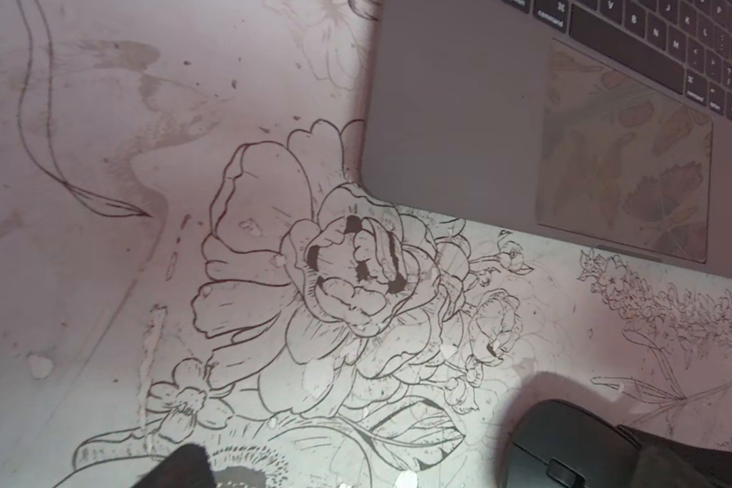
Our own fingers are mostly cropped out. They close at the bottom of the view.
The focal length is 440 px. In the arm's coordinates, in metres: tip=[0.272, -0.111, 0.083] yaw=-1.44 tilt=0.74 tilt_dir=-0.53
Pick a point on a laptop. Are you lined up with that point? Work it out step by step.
Laptop: pixel (573, 104)
Where the gripper would land if it went straight down: (326, 389)
Offset right in the picture ≈ 0.118 m
Offset up in the picture ≈ 0.118 m
Picture right, in the arm's axes = (cos(yaw), sin(yaw)) = (cos(-1.44), sin(-1.44)) = (0.130, -0.991)
Picture up, in the arm's axes = (-sin(yaw), cos(yaw)) = (0.991, 0.130)
Move = offset right × picture right + offset up × picture up = 0.118 × (0.130, -0.991) + 0.118 × (0.991, 0.130) = (0.132, -0.102) m
Goal = tip + move = (0.272, -0.111) + (0.132, -0.102) = (0.404, -0.213) m
Length of the move = √(0.132² + (-0.102)²) = 0.167 m
Lined up (within 0.02 m)? 0.167 ≥ 0.02, so no
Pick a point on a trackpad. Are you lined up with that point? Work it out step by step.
Trackpad: pixel (625, 141)
Where the gripper would land if it went straight down: (326, 389)
Offset right in the picture ≈ 0.157 m
Offset up in the picture ≈ 0.104 m
Picture right, in the arm's axes = (cos(yaw), sin(yaw)) = (cos(-1.44), sin(-1.44)) = (0.130, -0.991)
Picture up, in the arm's axes = (-sin(yaw), cos(yaw)) = (0.991, 0.130)
Move = offset right × picture right + offset up × picture up = 0.157 × (0.130, -0.991) + 0.104 × (0.991, 0.130) = (0.123, -0.142) m
Goal = tip + move = (0.272, -0.111) + (0.123, -0.142) = (0.395, -0.253) m
Length of the move = √(0.123² + (-0.142)²) = 0.188 m
Lined up (within 0.02 m)? 0.188 ≥ 0.02, so no
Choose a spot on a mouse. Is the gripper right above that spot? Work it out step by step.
Mouse: pixel (569, 461)
Where the gripper would land if it went straight down: (326, 389)
Offset right in the picture ≈ 0.101 m
Offset up in the picture ≈ -0.036 m
Picture right, in the arm's axes = (cos(yaw), sin(yaw)) = (cos(-1.44), sin(-1.44)) = (0.130, -0.991)
Picture up, in the arm's axes = (-sin(yaw), cos(yaw)) = (0.991, 0.130)
Move = offset right × picture right + offset up × picture up = 0.101 × (0.130, -0.991) + (-0.036) × (0.991, 0.130) = (-0.023, -0.105) m
Goal = tip + move = (0.272, -0.111) + (-0.023, -0.105) = (0.249, -0.216) m
Length of the move = √((-0.023)² + (-0.105)²) = 0.107 m
Lined up (within 0.02 m)? 0.107 ≥ 0.02, so no
